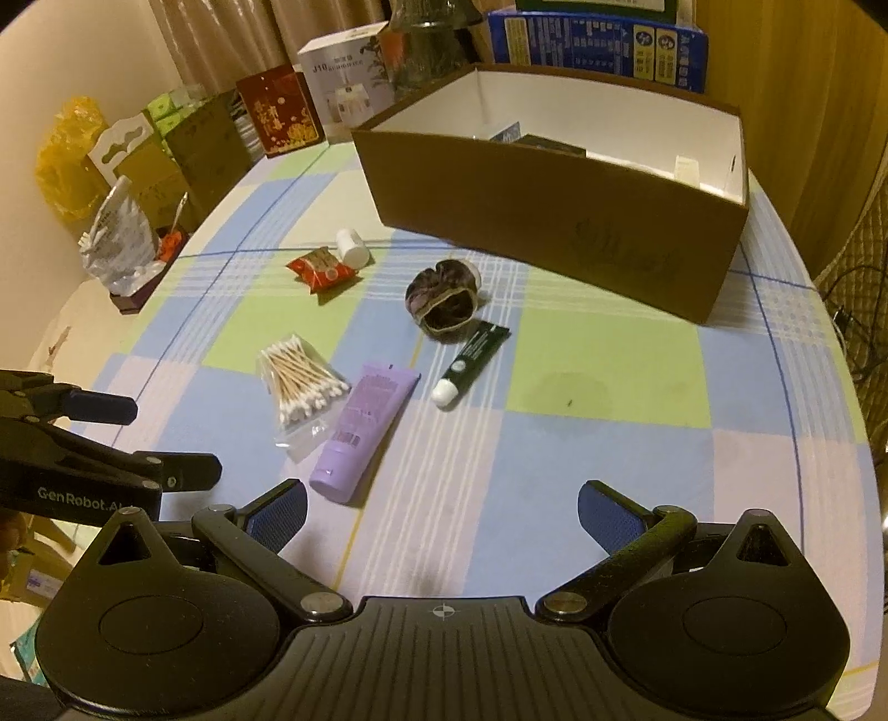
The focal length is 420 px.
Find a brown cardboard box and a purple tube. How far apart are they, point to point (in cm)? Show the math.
Brown cardboard box: at (609, 218), depth ≈ 26.6 cm
Purple tube: at (374, 401), depth ≈ 27.8 cm
Difference in the image plane ≈ 21.2 cm
Depth difference = 27.8 − 26.6 = 1.2 cm
Total distance = √(difference in the image plane² + depth difference²) = √(21.2² + 1.2²) = 21.2 cm
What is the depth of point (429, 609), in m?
0.057
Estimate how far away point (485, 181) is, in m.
0.302
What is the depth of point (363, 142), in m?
0.333
